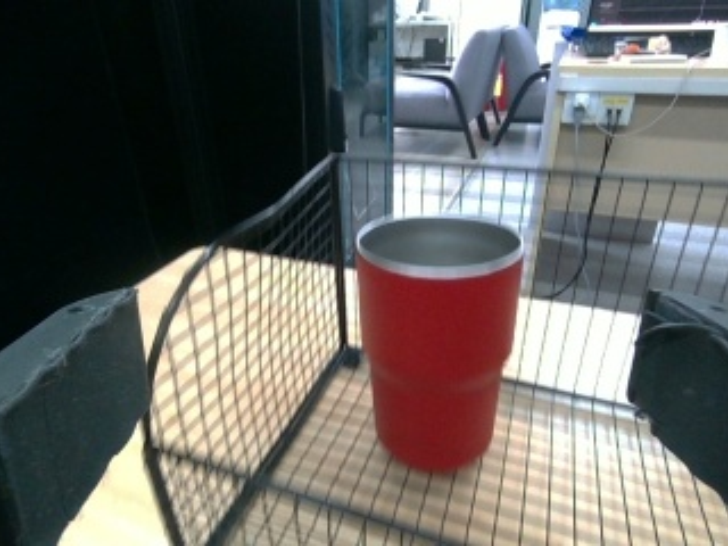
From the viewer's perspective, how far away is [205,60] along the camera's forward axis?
134.5 cm

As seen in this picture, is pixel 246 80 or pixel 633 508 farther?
pixel 246 80

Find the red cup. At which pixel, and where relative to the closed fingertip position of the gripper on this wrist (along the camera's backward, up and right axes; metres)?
(440, 335), offset (-0.119, -0.023, 0.031)

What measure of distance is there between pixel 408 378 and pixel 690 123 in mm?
1412

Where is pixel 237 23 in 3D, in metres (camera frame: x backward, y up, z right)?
(-1.272, 0.651, -0.330)

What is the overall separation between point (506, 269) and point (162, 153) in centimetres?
137.2

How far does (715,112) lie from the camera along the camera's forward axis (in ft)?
4.207

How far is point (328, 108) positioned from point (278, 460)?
1217 millimetres

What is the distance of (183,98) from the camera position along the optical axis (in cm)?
133.9

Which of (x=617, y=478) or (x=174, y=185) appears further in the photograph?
(x=174, y=185)

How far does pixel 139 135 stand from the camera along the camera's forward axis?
131.1 centimetres

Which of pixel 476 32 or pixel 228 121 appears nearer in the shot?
pixel 228 121

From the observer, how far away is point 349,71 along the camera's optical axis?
62.71 inches

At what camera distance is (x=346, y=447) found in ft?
1.046

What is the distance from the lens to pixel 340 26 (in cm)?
144.8

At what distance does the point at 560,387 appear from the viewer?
0.367 metres

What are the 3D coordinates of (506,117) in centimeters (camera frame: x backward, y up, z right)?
(-341.3, 106.7, 96.8)

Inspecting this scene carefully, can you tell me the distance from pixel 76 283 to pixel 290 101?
0.729m
